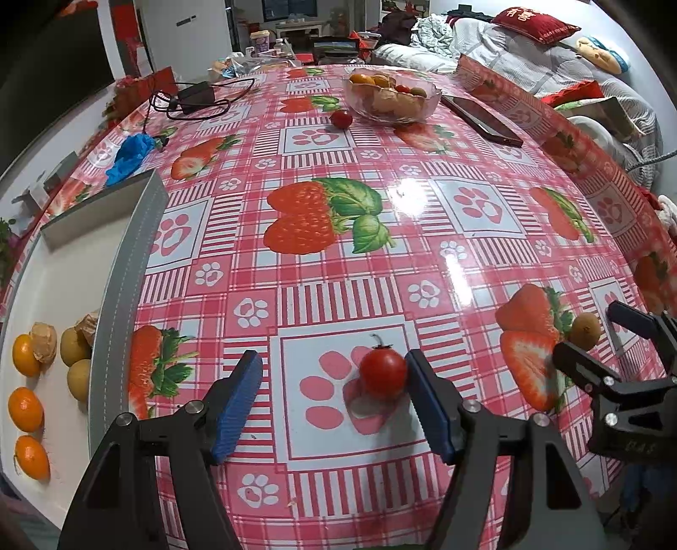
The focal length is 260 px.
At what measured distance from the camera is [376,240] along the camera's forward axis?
0.530 ft

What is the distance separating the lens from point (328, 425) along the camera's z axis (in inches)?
4.22

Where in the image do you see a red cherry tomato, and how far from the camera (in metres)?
(383, 373), 0.101 metres

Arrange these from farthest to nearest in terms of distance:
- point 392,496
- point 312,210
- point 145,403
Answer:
1. point 312,210
2. point 145,403
3. point 392,496

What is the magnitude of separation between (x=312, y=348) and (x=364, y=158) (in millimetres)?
177

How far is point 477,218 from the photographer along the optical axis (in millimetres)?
174

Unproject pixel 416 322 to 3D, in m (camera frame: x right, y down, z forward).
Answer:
(0.045, 0.018, 0.132)

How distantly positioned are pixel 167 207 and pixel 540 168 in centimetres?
43.5

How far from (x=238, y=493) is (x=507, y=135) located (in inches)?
18.25

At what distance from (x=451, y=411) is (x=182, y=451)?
83 millimetres

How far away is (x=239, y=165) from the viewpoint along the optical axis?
215mm

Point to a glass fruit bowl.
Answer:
(392, 97)

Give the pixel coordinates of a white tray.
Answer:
[64,262]

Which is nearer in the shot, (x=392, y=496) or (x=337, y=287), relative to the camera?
(x=392, y=496)

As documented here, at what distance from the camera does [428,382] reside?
8.7 cm

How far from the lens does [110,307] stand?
108 mm

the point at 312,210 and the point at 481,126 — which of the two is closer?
the point at 312,210

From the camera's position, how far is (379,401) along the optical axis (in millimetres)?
113

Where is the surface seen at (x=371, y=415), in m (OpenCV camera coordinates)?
(0.018, 0.059, 0.109)

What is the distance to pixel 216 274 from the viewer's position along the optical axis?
0.15 metres
